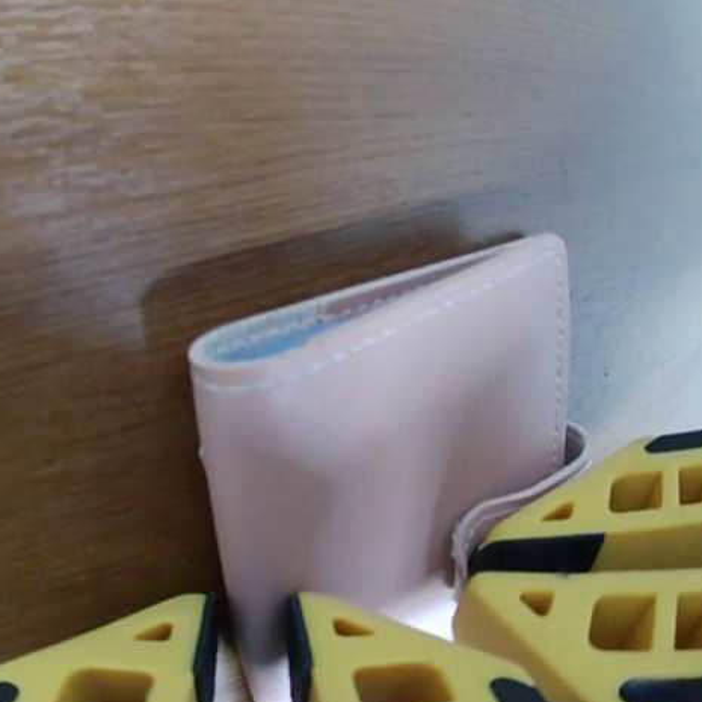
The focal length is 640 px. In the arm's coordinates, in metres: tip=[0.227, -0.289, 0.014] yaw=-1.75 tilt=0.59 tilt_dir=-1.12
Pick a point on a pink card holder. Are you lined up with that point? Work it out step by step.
Pink card holder: at (366, 424)
Where the gripper would land: (258, 588)
Gap right in the picture ≈ 0.007 m
Gap up in the picture ≈ 0.032 m
Picture right, in the arm's axes = (cos(yaw), sin(yaw)) = (cos(-1.75), sin(-1.75)) = (-0.178, -0.984)
Picture up, in the arm's axes = (-sin(yaw), cos(yaw)) = (0.984, -0.178)
Move = gap right · picture right + gap up · picture up = 0.007 · (-0.178, -0.984) + 0.032 · (0.984, -0.178) = (0.030, -0.013) m
New position = tip + move = (0.227, -0.289) + (0.030, -0.013) = (0.257, -0.302) m
Length of the move = √(0.030² + (-0.013)²) = 0.033 m
Lined up (within 0.02 m)? 0.033 ≥ 0.02, so no
